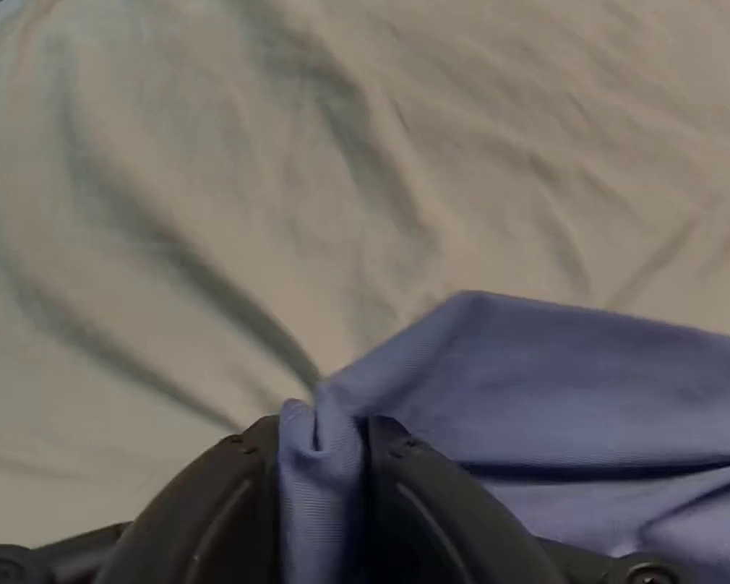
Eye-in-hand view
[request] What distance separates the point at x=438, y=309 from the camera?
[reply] Roughly 10.9 centimeters.
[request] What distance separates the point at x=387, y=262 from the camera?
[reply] Roughly 12.2 centimeters.
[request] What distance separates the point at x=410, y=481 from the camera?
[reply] Roughly 7.8 centimeters.
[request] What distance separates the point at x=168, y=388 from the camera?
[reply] Roughly 11.0 centimeters.
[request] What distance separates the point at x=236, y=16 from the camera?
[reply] Roughly 19.7 centimeters.
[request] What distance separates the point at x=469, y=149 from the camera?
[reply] Roughly 13.8 centimeters.
